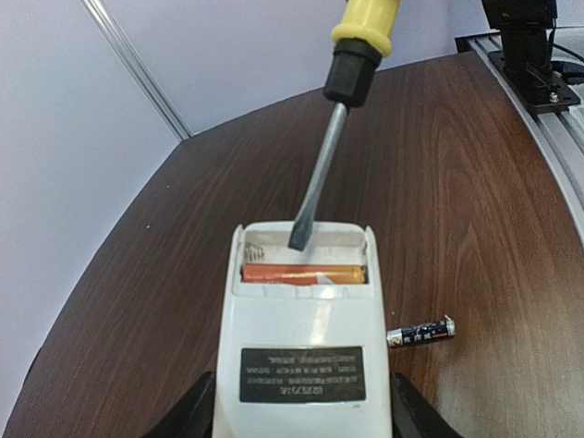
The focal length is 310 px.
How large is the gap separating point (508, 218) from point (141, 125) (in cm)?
77.0

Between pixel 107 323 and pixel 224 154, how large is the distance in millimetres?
338

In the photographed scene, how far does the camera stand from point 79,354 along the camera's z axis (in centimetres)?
32.5

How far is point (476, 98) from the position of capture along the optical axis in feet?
1.052

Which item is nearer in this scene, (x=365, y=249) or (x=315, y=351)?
(x=315, y=351)

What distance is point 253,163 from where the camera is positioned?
454 millimetres

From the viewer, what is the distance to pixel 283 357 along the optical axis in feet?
0.283

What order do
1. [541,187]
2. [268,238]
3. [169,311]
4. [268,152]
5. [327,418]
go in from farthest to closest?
[268,152]
[169,311]
[541,187]
[268,238]
[327,418]

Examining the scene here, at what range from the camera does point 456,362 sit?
14.9cm

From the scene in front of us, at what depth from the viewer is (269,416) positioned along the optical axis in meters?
0.075

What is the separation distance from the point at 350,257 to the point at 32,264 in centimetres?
60.5

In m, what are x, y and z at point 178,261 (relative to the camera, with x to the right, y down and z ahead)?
(-0.138, 0.052, 0.360)

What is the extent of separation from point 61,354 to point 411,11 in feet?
2.639

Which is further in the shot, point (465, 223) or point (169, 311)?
point (169, 311)

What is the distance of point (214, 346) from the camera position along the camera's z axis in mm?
241

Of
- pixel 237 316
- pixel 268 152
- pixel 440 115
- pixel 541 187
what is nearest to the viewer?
pixel 237 316

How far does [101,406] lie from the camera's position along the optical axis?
0.799 ft

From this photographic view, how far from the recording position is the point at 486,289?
0.170 metres

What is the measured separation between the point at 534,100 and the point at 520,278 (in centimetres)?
22.4

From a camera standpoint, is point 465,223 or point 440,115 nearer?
point 465,223

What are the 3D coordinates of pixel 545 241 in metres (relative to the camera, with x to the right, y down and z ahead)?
(0.177, 0.014, 0.167)

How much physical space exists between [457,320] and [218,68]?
683 millimetres

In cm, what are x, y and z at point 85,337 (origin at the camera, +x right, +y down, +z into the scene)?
(-28.8, 16.2, 34.5)
